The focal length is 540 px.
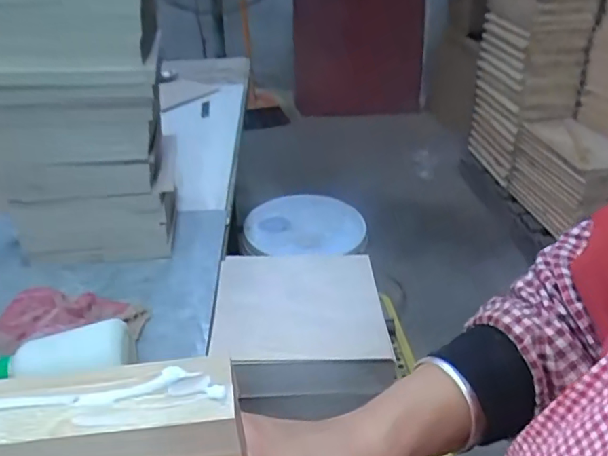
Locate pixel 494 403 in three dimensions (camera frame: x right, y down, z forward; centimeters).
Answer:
(12.1, 11.1, 34.0)

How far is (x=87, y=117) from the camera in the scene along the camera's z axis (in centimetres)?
57.8

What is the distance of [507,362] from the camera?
33.8 centimetres

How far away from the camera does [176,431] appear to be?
21.9cm

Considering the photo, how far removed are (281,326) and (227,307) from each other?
0.259 ft

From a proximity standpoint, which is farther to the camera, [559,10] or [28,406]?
[559,10]

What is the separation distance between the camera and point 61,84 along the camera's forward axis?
55.2 cm

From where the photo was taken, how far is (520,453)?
228 millimetres

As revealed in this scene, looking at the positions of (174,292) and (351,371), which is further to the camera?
(174,292)

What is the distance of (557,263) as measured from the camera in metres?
0.364

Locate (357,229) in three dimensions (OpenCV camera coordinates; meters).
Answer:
(0.134, 0.003, 1.346)

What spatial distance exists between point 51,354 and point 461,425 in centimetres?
36.7

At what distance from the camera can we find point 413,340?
1523 mm

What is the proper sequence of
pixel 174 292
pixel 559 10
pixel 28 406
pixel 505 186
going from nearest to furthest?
pixel 28 406
pixel 174 292
pixel 559 10
pixel 505 186

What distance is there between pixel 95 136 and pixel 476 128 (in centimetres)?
185.8

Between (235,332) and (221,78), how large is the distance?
3.083 ft

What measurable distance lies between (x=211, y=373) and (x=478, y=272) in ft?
5.173

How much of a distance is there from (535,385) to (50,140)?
1.724ft

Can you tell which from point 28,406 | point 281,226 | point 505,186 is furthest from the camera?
point 505,186

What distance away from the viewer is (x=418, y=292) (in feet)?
5.319

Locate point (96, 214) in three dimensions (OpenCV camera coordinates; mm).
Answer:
(-251, -17, 648)

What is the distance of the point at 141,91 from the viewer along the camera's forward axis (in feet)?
1.845

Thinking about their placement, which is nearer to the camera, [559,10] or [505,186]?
[559,10]
